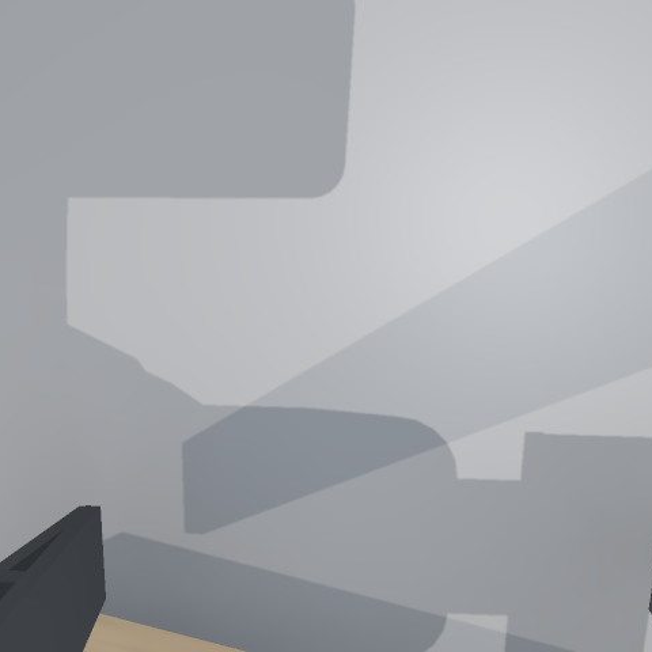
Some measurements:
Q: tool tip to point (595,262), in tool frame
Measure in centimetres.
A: right by 3.3 centimetres, up by 4.7 centimetres, forward by 0.6 centimetres
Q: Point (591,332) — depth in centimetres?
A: 10.6 centimetres
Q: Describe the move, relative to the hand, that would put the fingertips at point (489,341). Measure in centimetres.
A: right by 1.7 centimetres, up by 3.4 centimetres, forward by 0.7 centimetres
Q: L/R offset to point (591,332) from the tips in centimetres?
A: right by 3.3 centimetres
